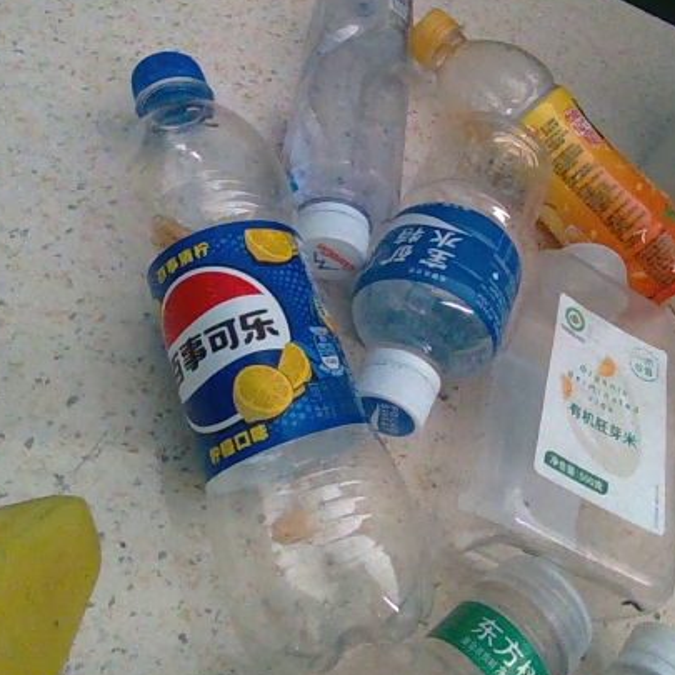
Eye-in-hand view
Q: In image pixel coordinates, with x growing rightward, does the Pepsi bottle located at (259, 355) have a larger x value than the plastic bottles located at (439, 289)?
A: no
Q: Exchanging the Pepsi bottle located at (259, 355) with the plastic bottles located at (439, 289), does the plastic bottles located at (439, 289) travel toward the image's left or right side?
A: left
